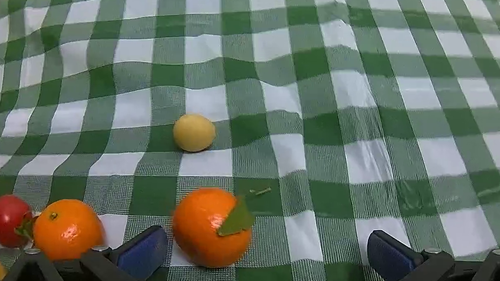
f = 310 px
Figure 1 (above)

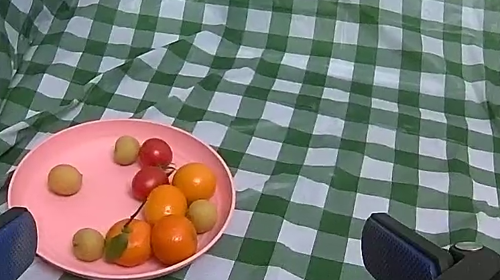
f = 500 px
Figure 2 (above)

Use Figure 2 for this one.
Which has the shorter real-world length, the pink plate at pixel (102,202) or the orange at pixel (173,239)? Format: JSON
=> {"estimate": "orange"}
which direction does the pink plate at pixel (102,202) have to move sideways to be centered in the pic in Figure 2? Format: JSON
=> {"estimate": "right"}
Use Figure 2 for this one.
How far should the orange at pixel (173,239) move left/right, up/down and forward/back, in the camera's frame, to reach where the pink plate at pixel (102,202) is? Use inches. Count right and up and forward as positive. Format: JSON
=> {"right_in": -2.7, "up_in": 0.5, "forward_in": 2.8}
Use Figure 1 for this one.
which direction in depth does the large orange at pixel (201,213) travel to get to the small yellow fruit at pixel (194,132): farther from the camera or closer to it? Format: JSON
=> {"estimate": "farther"}
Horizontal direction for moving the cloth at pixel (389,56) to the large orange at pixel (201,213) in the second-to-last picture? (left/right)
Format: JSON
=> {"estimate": "left"}
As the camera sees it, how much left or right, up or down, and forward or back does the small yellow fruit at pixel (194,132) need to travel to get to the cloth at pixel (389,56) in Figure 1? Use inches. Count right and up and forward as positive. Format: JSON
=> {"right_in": 5.9, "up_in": 2.7, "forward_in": 1.6}
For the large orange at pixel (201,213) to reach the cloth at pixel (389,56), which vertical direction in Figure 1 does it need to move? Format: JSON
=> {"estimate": "up"}
